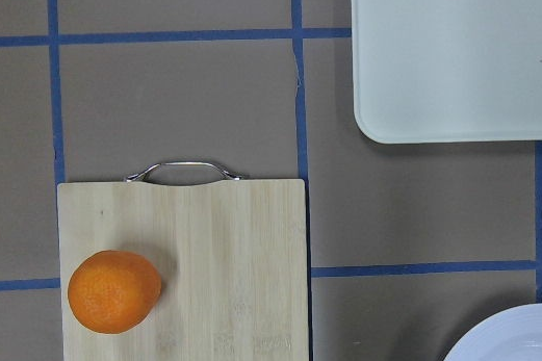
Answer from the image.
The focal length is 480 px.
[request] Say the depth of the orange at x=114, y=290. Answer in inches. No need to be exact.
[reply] 16 inches
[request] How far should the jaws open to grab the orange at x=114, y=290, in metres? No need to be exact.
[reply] 0.08 metres
